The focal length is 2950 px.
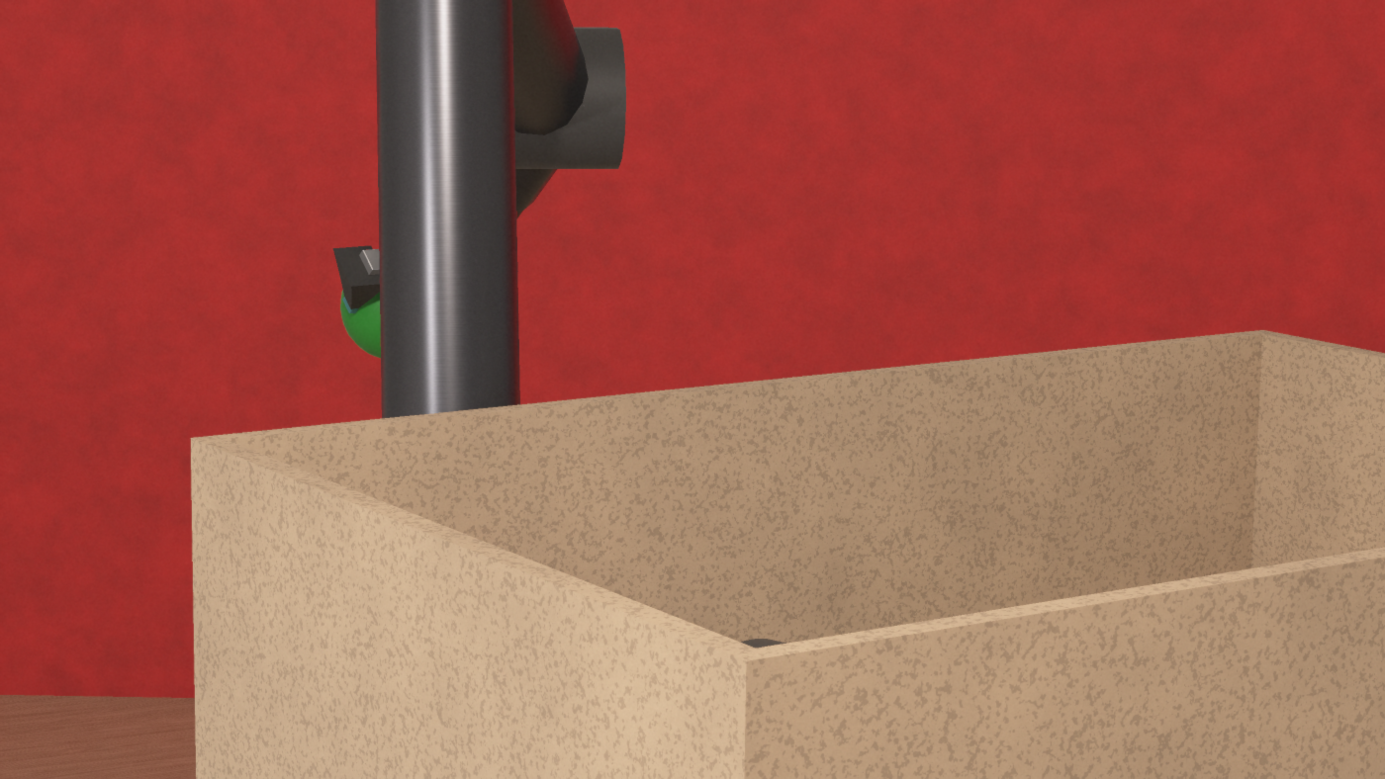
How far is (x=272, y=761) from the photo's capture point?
1163 mm

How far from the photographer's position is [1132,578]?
1.491 metres

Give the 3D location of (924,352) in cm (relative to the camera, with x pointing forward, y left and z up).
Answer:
(432.8, -34.0, 5.4)

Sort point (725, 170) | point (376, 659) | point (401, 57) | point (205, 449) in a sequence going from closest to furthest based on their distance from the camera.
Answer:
point (376, 659), point (205, 449), point (401, 57), point (725, 170)

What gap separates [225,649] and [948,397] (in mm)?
391

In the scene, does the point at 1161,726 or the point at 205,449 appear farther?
the point at 205,449

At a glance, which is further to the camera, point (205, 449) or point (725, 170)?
point (725, 170)

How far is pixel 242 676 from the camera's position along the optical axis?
1180 millimetres

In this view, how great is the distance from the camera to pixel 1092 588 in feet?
4.846

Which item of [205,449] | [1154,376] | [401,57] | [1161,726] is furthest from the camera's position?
[1154,376]

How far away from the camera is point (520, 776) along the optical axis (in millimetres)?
996

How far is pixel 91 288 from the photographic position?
4327mm

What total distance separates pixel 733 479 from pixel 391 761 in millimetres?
312

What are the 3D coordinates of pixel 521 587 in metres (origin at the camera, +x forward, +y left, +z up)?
(0.984, 0.057, -0.066)

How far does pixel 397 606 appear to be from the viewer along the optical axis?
1062 millimetres

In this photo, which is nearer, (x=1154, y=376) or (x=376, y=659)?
(x=376, y=659)

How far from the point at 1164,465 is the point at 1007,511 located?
0.103m

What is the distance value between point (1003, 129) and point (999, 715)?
3.389m

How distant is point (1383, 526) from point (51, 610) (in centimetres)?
324.0

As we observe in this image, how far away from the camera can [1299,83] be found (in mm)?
4253

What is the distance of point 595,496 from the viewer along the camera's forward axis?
4.277ft

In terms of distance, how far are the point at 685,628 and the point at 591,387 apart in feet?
11.270

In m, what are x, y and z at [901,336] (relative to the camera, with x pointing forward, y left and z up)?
(4.324, -0.307, 0.078)
